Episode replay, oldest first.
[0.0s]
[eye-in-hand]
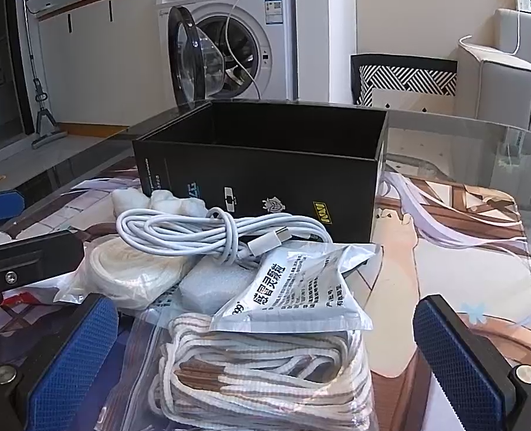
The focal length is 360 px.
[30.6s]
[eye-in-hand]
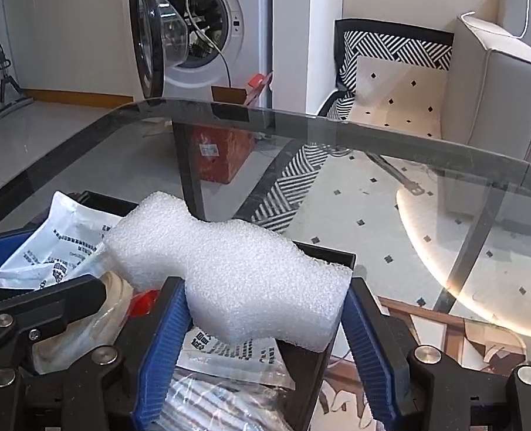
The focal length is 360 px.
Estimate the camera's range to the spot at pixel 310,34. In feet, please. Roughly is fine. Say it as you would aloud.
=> Three feet
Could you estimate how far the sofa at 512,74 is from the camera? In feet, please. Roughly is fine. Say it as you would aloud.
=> Two feet
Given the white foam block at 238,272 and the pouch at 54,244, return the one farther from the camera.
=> The pouch
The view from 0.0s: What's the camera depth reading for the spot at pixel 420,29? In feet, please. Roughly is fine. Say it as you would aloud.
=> Five feet
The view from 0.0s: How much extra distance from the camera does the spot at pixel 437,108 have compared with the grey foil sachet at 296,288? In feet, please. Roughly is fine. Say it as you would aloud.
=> Five feet
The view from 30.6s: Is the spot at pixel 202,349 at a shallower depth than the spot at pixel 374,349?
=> Nope
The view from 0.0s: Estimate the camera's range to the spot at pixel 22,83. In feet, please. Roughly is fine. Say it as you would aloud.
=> Six feet
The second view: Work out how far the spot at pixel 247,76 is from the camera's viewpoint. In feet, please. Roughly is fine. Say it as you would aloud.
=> Four feet
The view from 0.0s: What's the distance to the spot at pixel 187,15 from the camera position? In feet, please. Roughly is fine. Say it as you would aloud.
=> Three feet
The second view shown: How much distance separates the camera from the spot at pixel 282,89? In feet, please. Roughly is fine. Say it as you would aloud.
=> Four feet
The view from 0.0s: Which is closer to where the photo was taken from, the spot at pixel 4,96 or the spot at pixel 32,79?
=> The spot at pixel 32,79
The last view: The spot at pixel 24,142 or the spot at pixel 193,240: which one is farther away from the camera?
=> The spot at pixel 24,142
